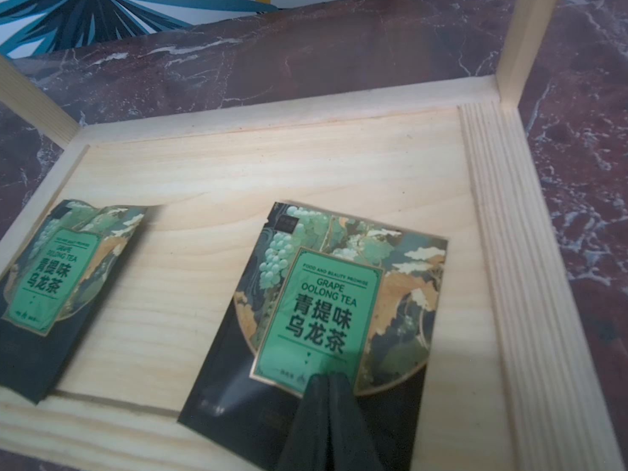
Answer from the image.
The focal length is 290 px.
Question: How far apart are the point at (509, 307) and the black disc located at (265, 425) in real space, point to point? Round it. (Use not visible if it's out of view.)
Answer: not visible

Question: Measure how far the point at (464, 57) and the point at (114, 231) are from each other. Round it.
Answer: ~25 centimetres

